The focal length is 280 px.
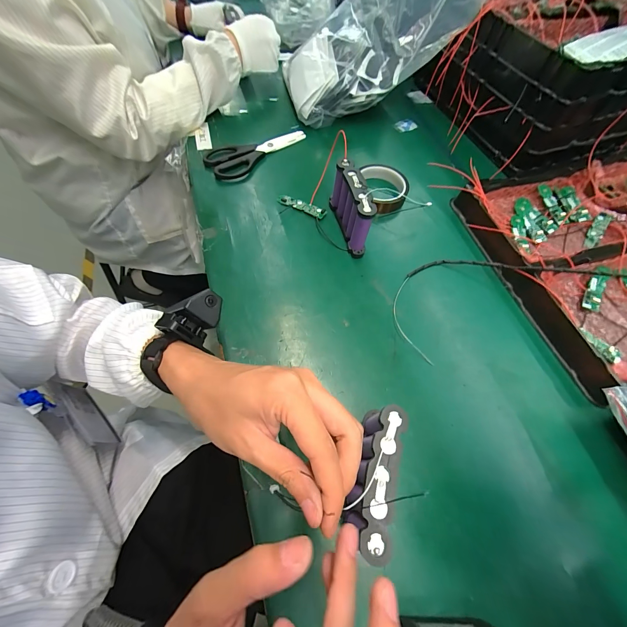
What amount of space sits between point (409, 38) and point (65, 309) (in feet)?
2.035

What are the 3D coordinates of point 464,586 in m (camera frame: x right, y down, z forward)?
(0.134, 0.242, 0.252)

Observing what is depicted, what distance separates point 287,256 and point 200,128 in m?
0.344

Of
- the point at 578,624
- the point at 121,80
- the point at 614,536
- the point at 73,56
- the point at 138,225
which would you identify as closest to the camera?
the point at 578,624

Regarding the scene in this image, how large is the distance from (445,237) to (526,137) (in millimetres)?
210

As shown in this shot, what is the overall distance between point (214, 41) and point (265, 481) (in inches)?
26.64

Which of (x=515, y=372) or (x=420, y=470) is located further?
(x=515, y=372)

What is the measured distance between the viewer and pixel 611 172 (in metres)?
0.518

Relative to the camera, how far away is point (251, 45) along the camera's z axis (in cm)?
55.3

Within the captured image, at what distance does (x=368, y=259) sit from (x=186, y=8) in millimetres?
852

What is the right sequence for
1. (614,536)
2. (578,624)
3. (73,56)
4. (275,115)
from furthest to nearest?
(275,115) → (73,56) → (614,536) → (578,624)

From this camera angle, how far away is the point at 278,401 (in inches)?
6.84

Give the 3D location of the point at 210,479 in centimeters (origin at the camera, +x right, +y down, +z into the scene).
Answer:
(-12.7, 20.4, 34.8)

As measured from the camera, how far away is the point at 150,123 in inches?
18.76

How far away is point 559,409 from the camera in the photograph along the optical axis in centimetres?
33.8

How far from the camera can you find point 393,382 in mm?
331

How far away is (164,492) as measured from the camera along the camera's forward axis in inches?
13.16

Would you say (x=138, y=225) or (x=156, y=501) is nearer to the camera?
(x=156, y=501)

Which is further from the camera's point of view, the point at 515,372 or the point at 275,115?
the point at 275,115

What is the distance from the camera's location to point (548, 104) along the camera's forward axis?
424 millimetres

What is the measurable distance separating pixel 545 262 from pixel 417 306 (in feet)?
0.592

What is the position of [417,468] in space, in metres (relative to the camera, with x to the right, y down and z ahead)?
(0.108, 0.161, 0.295)

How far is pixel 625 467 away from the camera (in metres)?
0.312
